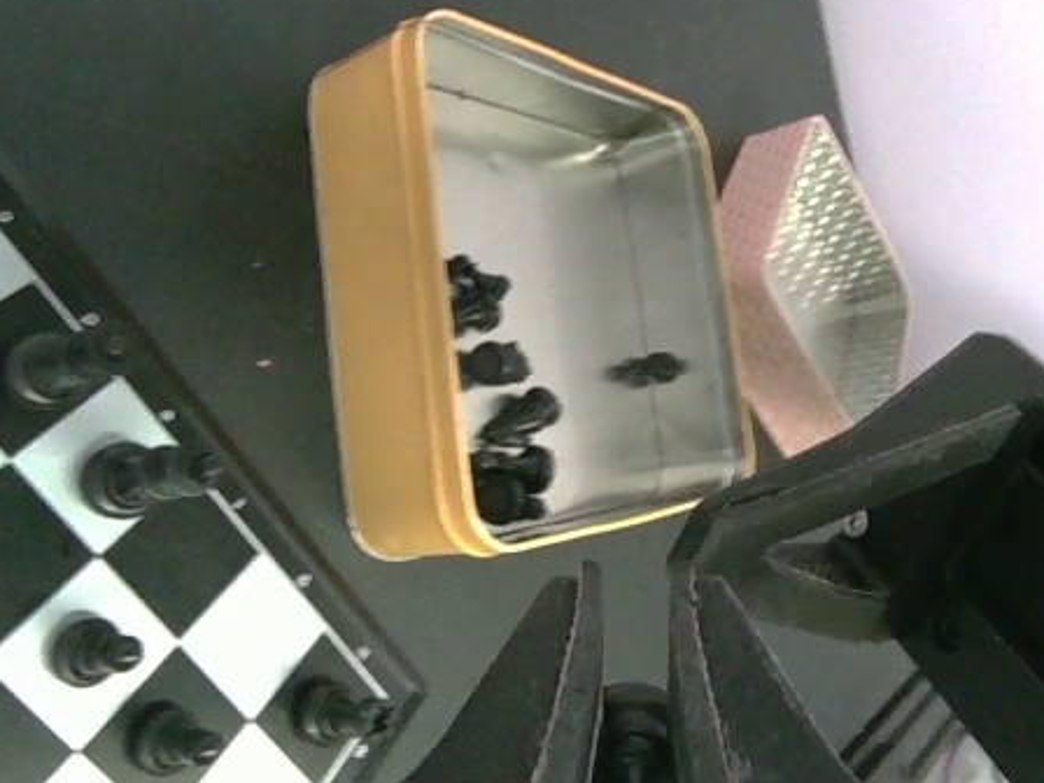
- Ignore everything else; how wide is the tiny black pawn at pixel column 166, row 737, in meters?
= 0.019
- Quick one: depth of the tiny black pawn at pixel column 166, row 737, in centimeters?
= 22.2
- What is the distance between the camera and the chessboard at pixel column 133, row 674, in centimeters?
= 22.5
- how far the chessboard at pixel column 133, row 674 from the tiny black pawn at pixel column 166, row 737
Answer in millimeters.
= 17
